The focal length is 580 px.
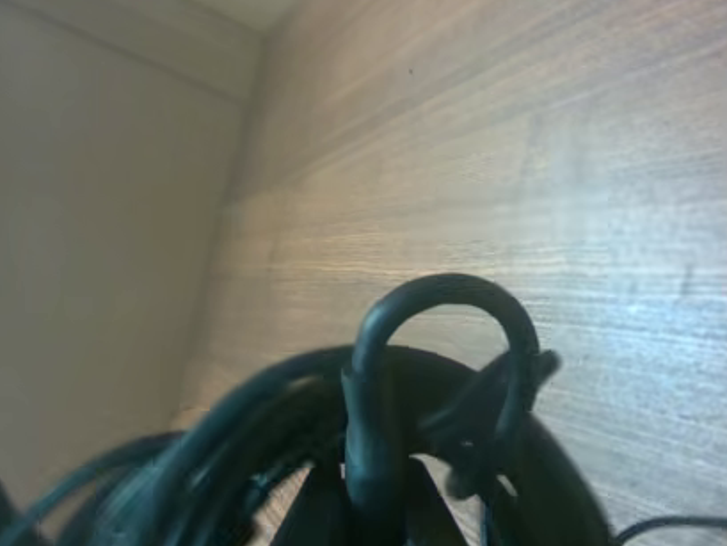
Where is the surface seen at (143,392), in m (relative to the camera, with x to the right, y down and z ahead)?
(-0.304, 0.164, 0.800)

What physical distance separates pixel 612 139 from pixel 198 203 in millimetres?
657

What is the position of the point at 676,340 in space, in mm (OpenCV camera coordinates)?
(123, 27, 223)

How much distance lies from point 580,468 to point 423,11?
371 millimetres

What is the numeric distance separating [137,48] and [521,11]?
0.597 meters

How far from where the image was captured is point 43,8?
718mm

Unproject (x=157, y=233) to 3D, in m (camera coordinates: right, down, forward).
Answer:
(-0.283, -0.054, 0.799)

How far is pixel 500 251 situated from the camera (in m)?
0.323

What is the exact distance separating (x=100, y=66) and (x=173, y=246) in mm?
251

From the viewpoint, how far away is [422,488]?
7.9 centimetres

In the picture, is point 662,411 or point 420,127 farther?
point 420,127

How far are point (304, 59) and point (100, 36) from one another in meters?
0.284

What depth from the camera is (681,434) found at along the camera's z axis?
214 mm

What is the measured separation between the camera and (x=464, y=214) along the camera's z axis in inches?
14.10

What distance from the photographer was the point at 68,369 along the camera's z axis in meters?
0.751

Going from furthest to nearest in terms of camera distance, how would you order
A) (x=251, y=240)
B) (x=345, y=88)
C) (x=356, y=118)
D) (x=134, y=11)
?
(x=134, y=11), (x=251, y=240), (x=345, y=88), (x=356, y=118)

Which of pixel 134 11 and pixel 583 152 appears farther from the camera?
pixel 134 11

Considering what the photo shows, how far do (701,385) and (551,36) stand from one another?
21.1 centimetres

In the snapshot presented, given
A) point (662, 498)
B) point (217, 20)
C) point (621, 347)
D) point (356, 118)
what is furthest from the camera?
point (217, 20)

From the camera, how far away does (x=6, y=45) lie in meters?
0.702

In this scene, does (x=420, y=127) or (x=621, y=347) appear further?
(x=420, y=127)

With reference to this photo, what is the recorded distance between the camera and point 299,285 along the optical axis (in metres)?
0.553

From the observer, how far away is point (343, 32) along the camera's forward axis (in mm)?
601
